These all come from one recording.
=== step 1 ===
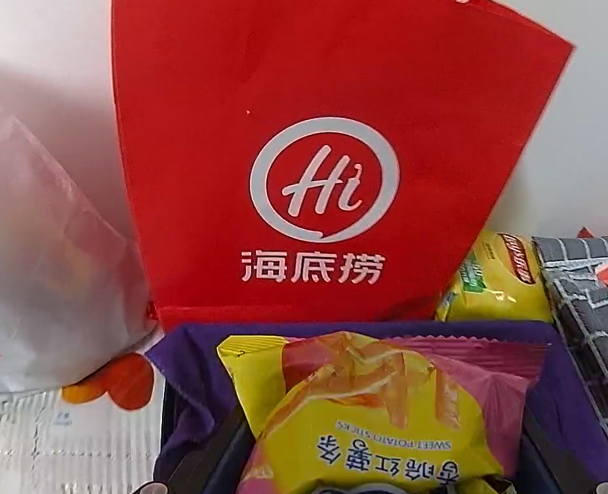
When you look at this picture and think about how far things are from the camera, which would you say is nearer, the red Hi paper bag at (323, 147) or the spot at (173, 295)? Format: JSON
{"estimate": "red Hi paper bag at (323, 147)"}

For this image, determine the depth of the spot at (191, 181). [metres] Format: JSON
{"estimate_m": 0.215}

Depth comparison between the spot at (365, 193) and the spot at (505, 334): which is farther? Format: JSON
{"estimate": "spot at (505, 334)"}

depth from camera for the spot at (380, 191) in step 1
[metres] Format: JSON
{"estimate_m": 0.231}

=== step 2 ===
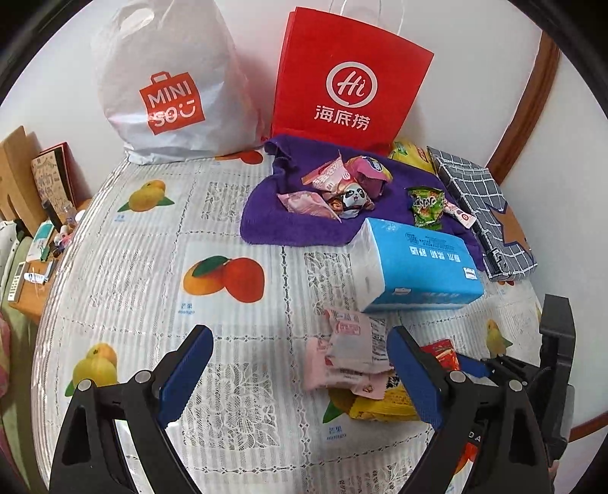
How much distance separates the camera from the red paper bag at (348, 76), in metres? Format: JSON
{"estimate_m": 0.272}

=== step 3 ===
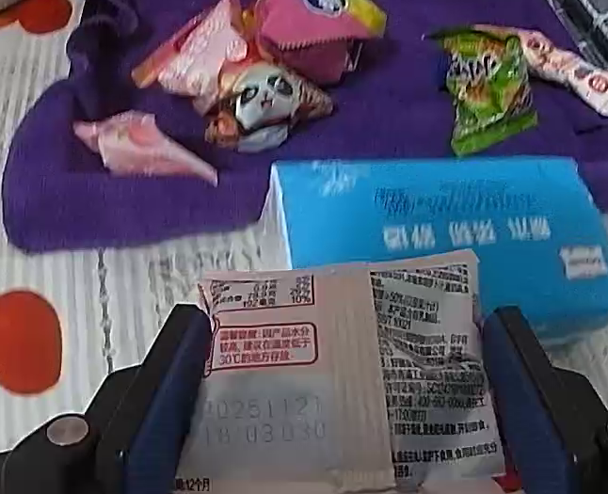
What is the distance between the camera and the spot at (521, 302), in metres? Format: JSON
{"estimate_m": 0.223}

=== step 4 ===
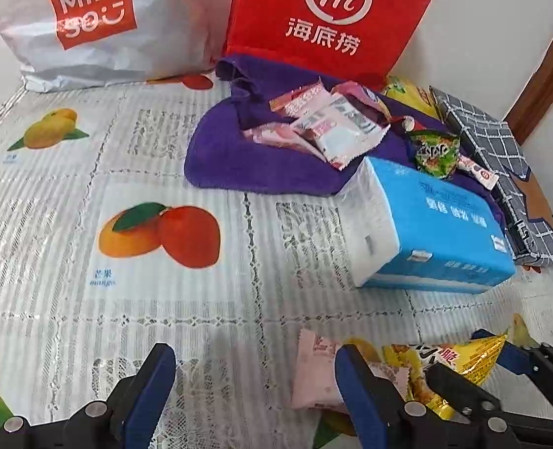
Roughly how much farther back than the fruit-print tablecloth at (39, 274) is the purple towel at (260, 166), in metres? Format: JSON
{"estimate_m": 0.077}

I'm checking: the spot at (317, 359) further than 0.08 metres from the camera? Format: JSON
{"estimate": true}

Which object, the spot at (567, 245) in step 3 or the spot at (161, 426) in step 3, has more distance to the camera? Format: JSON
{"estimate": "spot at (567, 245) in step 3"}

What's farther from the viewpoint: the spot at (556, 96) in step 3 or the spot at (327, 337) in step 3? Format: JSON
{"estimate": "spot at (556, 96) in step 3"}

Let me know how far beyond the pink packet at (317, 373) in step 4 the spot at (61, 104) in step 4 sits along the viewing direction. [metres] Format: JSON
{"estimate_m": 0.108}

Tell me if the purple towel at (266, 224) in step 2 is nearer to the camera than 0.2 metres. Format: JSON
{"estimate": false}

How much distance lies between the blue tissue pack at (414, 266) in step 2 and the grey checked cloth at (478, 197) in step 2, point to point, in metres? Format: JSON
{"estimate_m": 0.431}

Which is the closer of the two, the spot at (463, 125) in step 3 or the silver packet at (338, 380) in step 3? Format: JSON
{"estimate": "silver packet at (338, 380) in step 3"}

